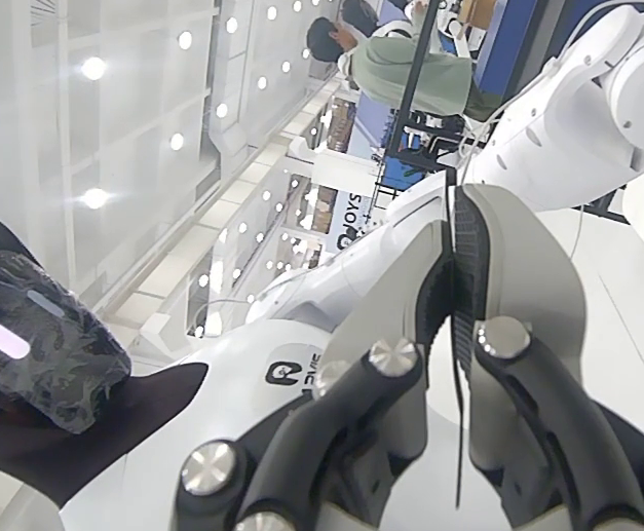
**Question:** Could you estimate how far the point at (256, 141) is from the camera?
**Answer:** 22.8 feet

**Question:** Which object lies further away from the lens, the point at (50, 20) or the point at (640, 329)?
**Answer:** the point at (50, 20)

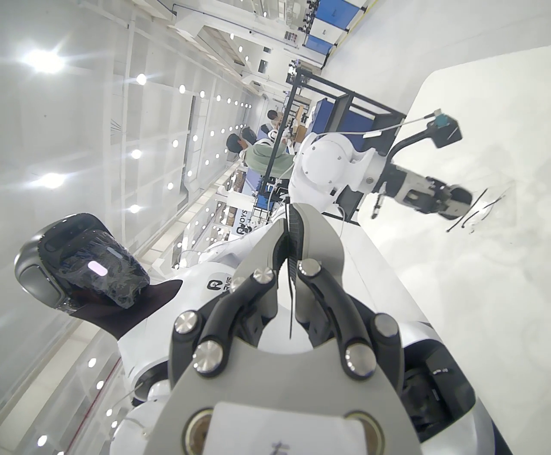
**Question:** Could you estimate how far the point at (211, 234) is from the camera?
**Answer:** 20.2 feet

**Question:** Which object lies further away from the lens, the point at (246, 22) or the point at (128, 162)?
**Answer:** the point at (246, 22)

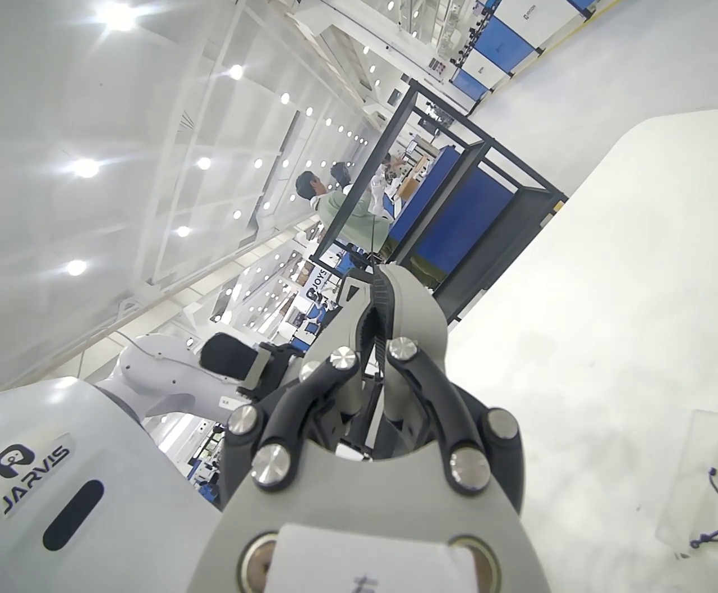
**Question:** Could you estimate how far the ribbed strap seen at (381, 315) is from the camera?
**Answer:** 0.4 feet

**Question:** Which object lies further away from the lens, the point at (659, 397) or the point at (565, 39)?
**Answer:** the point at (565, 39)

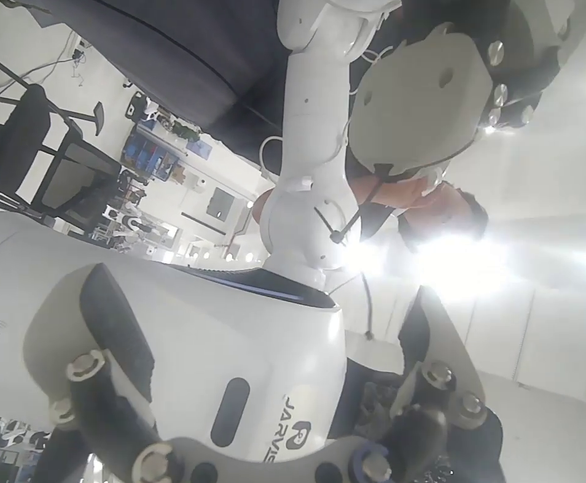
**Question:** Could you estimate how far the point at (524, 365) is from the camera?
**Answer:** 15.8 feet

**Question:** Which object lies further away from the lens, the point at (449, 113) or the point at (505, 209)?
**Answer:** the point at (505, 209)

